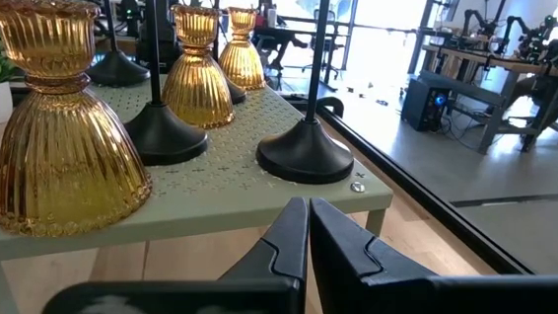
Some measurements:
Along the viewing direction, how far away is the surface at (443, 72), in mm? 3580
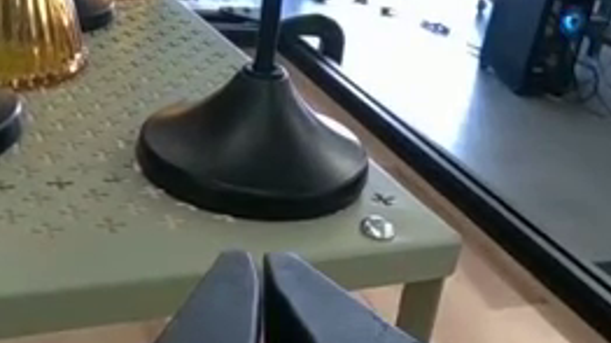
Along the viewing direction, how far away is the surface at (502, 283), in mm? 468
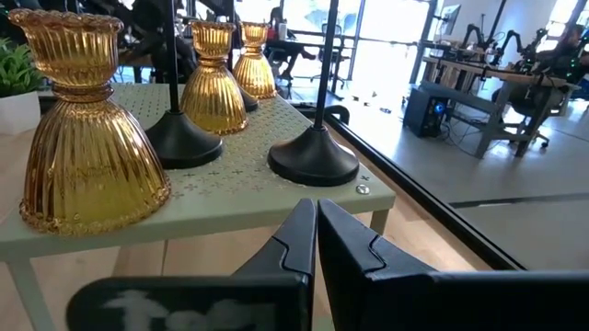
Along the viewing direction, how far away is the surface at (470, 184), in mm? 2655
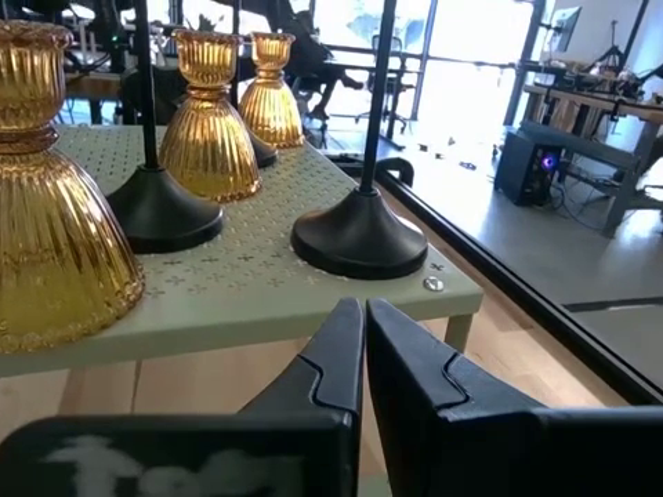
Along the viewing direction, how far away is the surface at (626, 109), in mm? 2904
